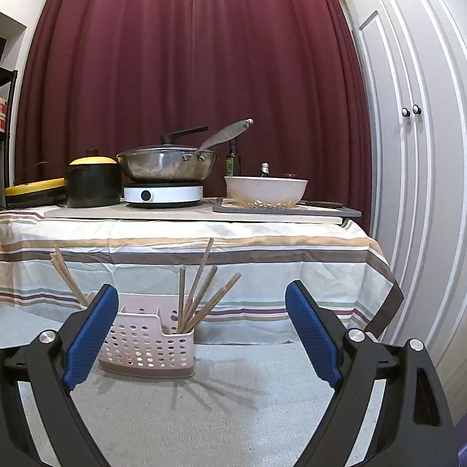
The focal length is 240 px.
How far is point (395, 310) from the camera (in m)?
0.431
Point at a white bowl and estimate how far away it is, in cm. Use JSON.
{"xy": [249, 192], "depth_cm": 58.4}
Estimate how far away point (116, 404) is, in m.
0.286
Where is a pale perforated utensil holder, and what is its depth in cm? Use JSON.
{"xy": [143, 344], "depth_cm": 34.6}
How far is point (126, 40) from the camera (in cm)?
91.7
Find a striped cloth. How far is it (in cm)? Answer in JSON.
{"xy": [342, 267], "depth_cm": 47.7}
